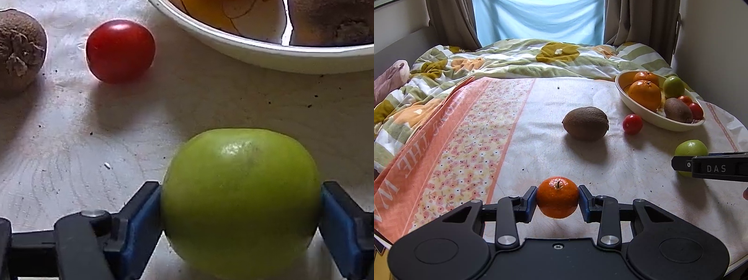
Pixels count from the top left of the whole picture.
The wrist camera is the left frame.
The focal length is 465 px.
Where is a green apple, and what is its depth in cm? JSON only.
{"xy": [242, 204], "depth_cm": 11.6}
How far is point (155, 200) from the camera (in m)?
0.126
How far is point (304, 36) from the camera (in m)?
0.202
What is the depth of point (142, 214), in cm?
11.5
